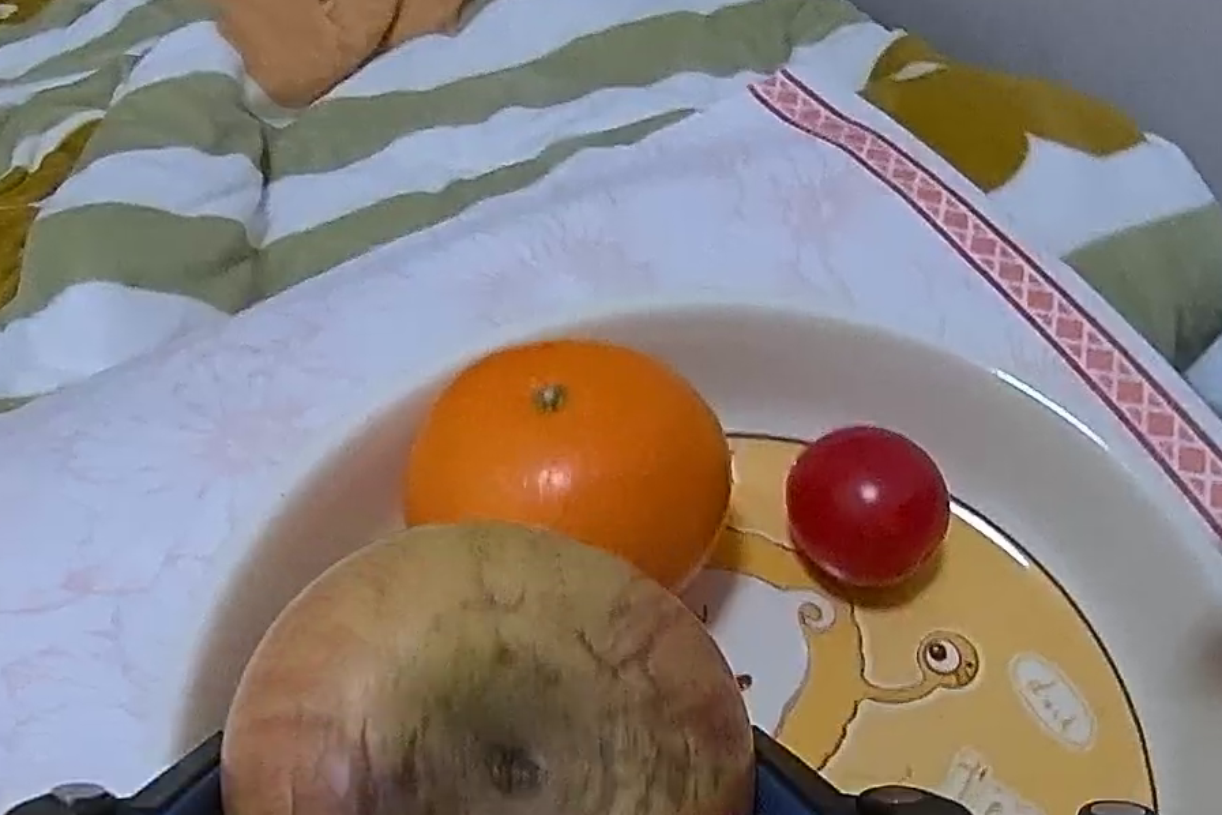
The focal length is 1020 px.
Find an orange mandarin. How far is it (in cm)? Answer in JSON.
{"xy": [568, 461], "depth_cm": 17.0}
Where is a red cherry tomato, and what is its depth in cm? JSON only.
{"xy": [867, 506], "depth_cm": 18.5}
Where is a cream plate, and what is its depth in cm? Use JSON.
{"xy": [1165, 575], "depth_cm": 17.1}
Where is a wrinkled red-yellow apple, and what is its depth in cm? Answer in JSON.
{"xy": [487, 772], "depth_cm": 11.2}
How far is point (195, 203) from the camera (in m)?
0.573
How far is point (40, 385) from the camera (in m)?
0.475
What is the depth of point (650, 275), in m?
0.271
